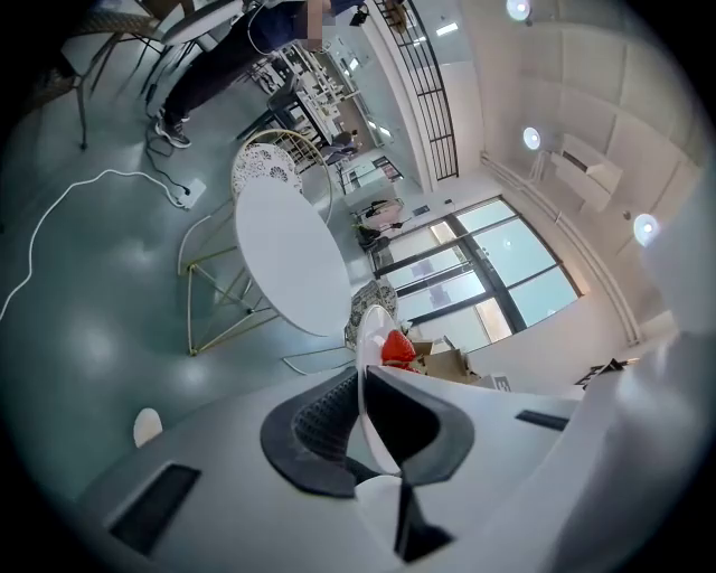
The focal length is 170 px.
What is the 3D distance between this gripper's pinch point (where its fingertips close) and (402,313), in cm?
388.2

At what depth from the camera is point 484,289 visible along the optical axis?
3236 millimetres

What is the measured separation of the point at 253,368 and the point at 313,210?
862 millimetres

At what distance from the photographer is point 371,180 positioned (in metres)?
4.80

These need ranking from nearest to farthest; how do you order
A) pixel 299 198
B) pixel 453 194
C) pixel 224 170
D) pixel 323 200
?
pixel 299 198
pixel 224 170
pixel 323 200
pixel 453 194

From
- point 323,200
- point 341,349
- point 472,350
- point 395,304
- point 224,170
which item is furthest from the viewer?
point 323,200

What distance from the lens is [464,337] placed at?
3.08 m

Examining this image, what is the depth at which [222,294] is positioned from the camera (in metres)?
0.76

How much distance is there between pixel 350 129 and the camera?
4230mm

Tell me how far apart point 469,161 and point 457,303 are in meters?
4.60

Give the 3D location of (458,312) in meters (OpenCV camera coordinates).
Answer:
(2.127, 0.590, 3.337)

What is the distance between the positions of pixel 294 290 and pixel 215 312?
0.67 m

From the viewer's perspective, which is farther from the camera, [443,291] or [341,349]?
[443,291]

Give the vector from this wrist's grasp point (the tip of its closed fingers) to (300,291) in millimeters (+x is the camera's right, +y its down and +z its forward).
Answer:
(-149, -39, 277)

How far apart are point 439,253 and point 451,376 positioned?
2982 millimetres

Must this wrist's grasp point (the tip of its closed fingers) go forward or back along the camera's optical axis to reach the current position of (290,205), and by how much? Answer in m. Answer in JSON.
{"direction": "forward", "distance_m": 0.353}

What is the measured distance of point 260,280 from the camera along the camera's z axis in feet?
0.91

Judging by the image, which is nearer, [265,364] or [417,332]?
[265,364]

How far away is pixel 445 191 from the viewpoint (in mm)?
4444

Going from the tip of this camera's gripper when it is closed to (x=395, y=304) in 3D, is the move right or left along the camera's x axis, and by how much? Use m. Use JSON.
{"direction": "right", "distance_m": 0.161}

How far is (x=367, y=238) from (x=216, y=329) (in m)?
4.02

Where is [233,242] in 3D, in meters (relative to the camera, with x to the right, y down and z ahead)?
(-0.805, -0.276, 0.907)

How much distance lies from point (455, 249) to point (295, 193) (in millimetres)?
4354

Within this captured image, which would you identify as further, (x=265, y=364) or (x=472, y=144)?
(x=472, y=144)

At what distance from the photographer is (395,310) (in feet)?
2.56

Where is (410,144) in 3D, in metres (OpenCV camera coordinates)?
(1.363, -3.849, 3.715)

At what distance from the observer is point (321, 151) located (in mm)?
1503
